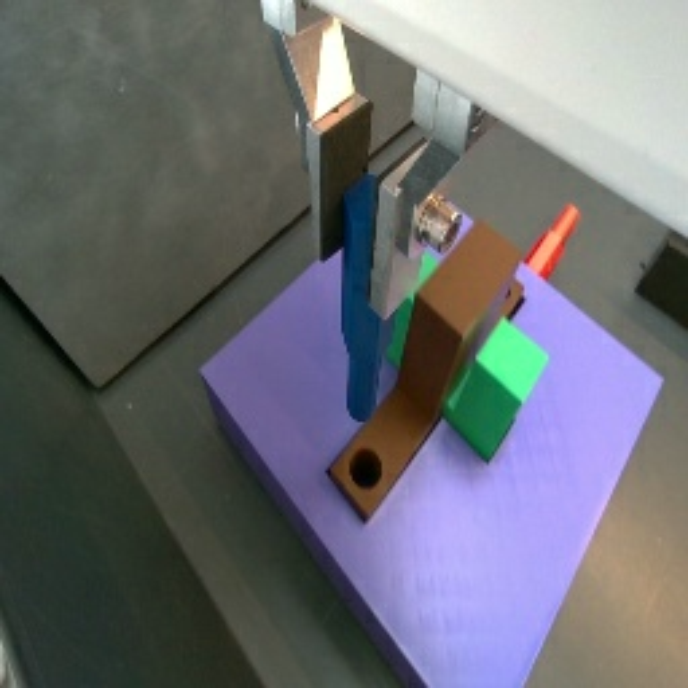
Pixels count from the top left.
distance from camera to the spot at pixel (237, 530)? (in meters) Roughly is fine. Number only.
0.29
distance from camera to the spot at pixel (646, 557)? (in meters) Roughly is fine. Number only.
0.29
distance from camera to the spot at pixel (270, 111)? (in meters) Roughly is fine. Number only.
0.39
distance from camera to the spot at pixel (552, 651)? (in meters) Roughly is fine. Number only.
0.26
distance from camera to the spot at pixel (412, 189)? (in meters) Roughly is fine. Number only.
0.11
